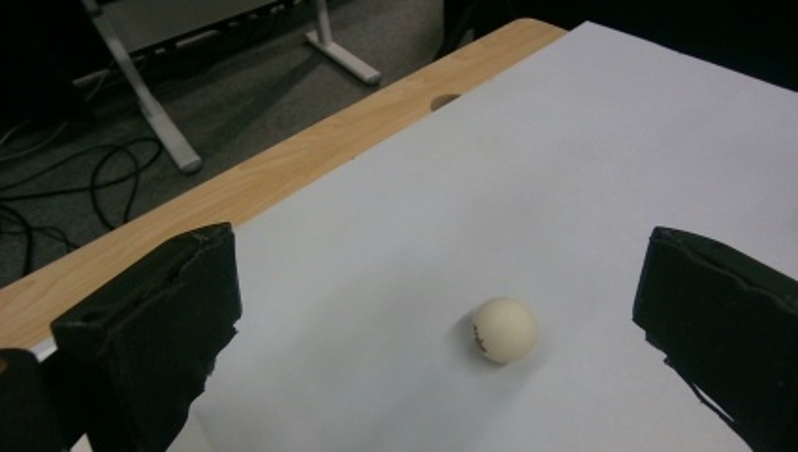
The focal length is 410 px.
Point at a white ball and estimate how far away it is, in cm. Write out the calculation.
Pixel: (505, 324)
Opposite edges: (473, 330), (537, 330)
Size in the image = 537 - 473 = 64 px
Physical size ~ 3.8 cm
Distance from the camera = focal length * physical size / size in the image = 410 * 3.8 / 64 = 24.3 cm
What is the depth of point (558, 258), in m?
0.309
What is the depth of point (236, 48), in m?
1.812
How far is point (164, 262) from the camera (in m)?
0.071
